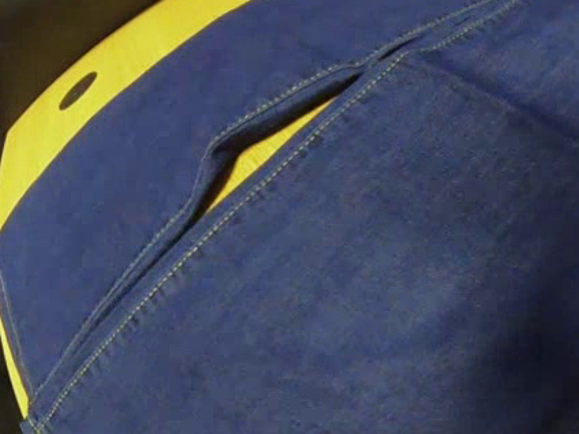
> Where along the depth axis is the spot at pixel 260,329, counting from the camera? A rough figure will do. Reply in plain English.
The camera sees the spot at pixel 260,329 at a depth of 17 centimeters.
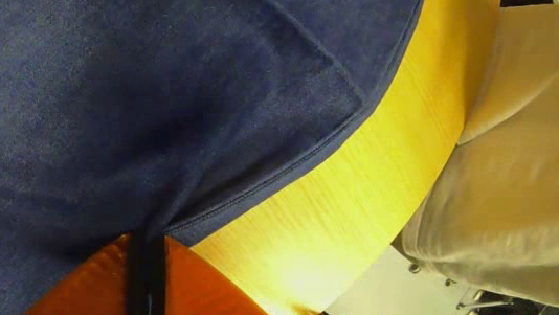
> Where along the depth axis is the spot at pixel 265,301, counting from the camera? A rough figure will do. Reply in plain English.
The camera sees the spot at pixel 265,301 at a depth of 17 centimeters.
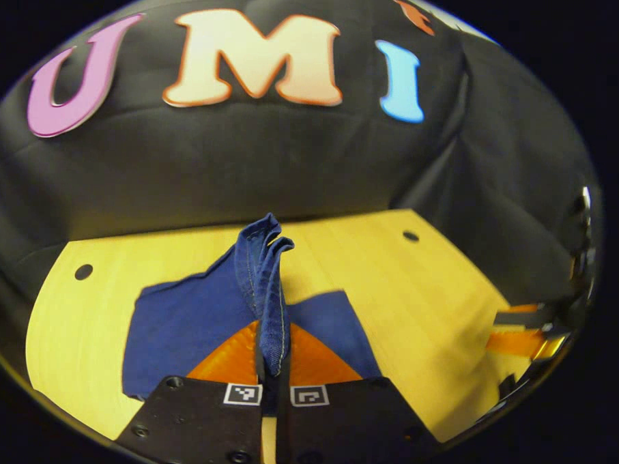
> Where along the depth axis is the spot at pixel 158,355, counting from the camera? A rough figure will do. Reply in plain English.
The camera sees the spot at pixel 158,355 at a depth of 19 centimeters.
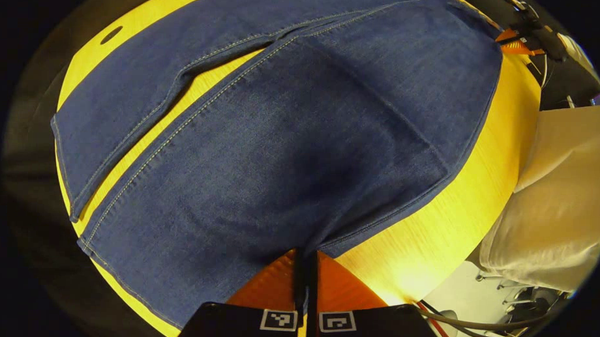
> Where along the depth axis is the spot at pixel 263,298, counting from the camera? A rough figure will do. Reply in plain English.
The camera sees the spot at pixel 263,298 at a depth of 8 centimeters.
